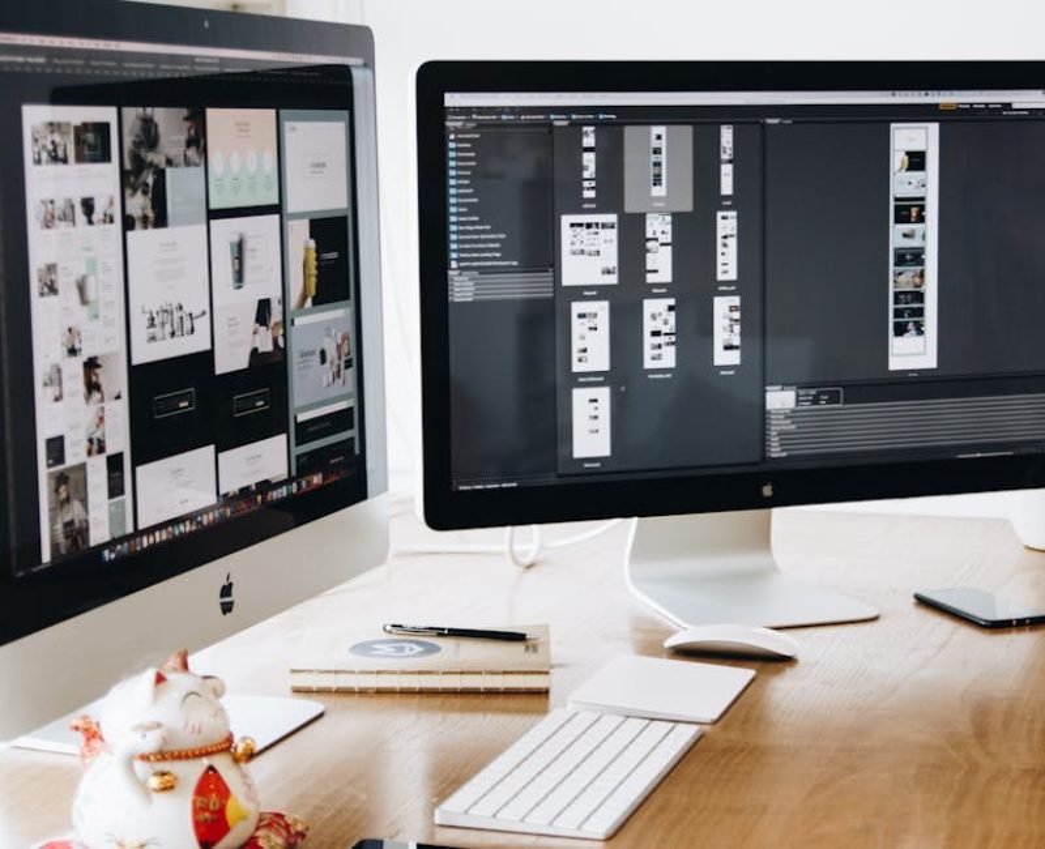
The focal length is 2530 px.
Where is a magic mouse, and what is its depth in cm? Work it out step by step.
Pixel: (734, 641)
Endpoints: (668, 638), (797, 644)
Span in pixels = √((797 − 668)² + (644 − 638)²) = 129 px
True span ≈ 10.7 cm
Distance = focal length × true span ÷ span in pixels = 2530 × 10.7 ÷ 129 = 209.9 cm
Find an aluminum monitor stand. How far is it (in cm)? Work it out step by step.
Pixel: (726, 575)
Endpoints: (627, 549), (875, 617)
Span in pixels = √((875 − 627)² + (617 − 549)²) = 257 px
True span ≈ 23.2 cm
Distance = focal length × true span ÷ span in pixels = 2530 × 23.2 ÷ 257 = 228.4 cm
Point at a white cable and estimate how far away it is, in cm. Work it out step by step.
Pixel: (511, 547)
Endpoints: (393, 553), (621, 521)
Span in pixels = √((621 − 393)² + (553 − 521)²) = 230 px
True span ≈ 21.8 cm
Distance = focal length × true span ÷ span in pixels = 2530 × 21.8 ÷ 230 = 239.8 cm
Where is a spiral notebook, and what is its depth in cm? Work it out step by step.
Pixel: (423, 664)
Endpoints: (290, 669), (549, 661)
Span in pixels = √((549 − 290)² + (669 − 661)²) = 259 px
True span ≈ 20.7 cm
Distance = focal length × true span ÷ span in pixels = 2530 × 20.7 ÷ 259 = 202.2 cm
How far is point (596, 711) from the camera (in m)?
1.961
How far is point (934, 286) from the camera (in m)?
2.199
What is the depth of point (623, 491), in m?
2.142
